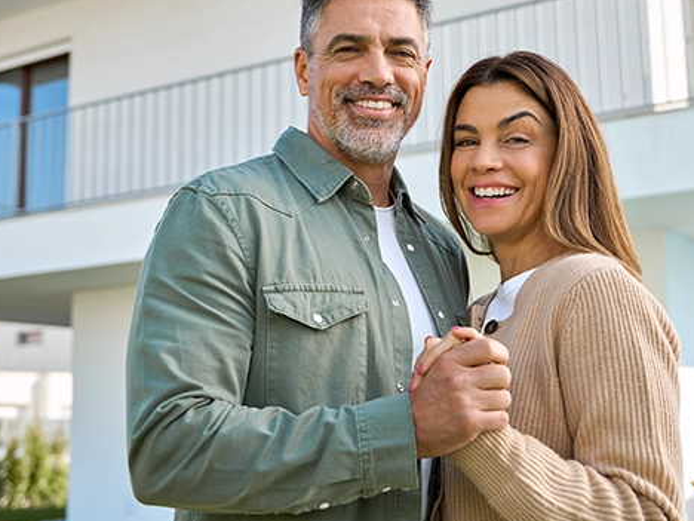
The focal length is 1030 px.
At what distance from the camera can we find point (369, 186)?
211 cm

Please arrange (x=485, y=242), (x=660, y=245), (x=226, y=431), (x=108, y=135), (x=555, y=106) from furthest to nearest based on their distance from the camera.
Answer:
(x=108, y=135) > (x=660, y=245) > (x=485, y=242) > (x=555, y=106) > (x=226, y=431)

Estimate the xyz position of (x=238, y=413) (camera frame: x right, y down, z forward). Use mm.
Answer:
(-166, 233, 1582)

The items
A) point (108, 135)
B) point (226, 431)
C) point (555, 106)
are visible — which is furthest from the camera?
point (108, 135)

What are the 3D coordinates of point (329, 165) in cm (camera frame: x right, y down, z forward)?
(-3, -19, 201)

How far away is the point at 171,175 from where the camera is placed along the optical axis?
9.86 meters

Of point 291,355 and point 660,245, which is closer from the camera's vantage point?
point 291,355

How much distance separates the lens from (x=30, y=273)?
8.91m

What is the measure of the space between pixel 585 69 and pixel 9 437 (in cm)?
1124

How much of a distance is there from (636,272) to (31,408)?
65.5ft

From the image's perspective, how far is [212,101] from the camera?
9554mm

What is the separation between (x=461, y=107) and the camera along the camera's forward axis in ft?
6.60

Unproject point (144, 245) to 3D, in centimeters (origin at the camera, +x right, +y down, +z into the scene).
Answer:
(-159, -12, 814)

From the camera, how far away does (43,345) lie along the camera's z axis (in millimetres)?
28088

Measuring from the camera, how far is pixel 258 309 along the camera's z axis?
5.73 feet

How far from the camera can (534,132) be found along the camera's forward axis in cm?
191

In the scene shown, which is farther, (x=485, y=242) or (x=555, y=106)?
(x=485, y=242)

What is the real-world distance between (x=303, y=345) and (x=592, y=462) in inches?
20.2

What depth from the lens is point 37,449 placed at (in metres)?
15.2

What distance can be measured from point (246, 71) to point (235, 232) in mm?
7664

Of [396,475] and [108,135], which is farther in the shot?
[108,135]

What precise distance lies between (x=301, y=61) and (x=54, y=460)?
14447 millimetres

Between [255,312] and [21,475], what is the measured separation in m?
14.3
